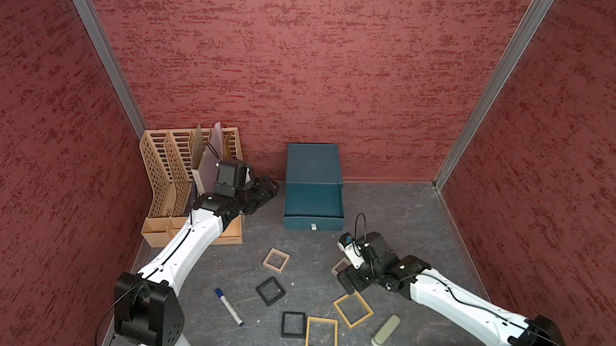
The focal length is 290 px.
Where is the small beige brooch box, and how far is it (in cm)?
(277, 261), 99.0 cm
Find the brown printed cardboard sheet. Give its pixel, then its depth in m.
(197, 142), 0.965 m
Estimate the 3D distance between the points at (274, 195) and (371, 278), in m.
0.316
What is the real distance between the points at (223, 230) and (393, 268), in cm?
37.0
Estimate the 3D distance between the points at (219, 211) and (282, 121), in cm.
57.5
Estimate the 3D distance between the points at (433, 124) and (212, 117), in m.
0.807
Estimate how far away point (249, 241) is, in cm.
104.4
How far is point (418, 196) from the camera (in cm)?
119.2
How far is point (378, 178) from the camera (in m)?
1.255
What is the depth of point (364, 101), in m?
0.981
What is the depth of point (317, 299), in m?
0.911
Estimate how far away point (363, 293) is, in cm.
92.4
